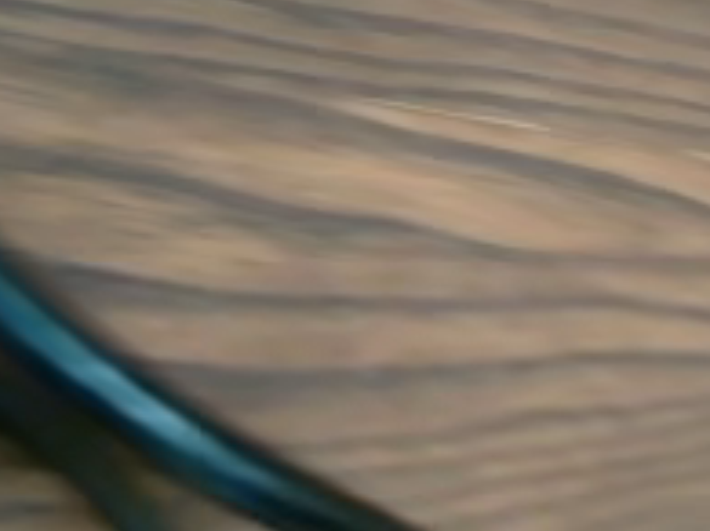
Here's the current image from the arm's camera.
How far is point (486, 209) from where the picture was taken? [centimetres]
14.5
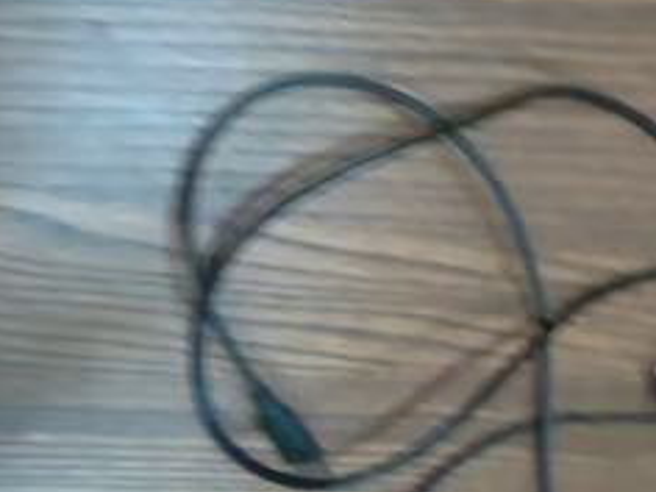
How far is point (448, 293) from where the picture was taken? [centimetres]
36.9
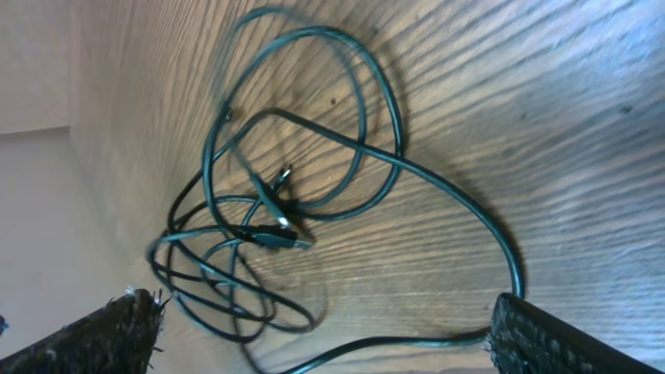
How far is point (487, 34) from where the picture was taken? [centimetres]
13.0
